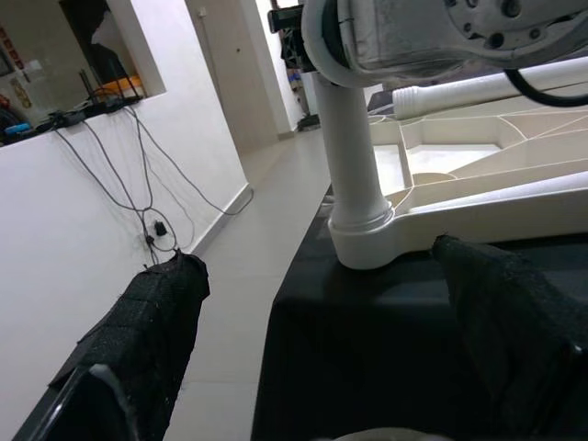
Pick the nearer of the surface at (396, 94) and the surface at (130, 238). Answer: The surface at (396, 94)
Length of the straight line joining the surface at (559, 296) and the surface at (412, 40) in cm? Answer: 13.5 centimetres
closer to camera: the surface at (479, 336) or the surface at (561, 84)? Answer: The surface at (479, 336)
